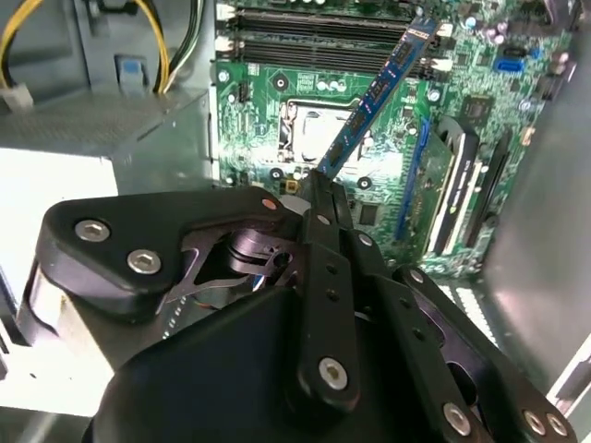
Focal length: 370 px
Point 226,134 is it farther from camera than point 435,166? Yes.
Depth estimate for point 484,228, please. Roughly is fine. The depth is 320mm.
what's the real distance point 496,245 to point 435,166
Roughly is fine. Best guess: 127mm.
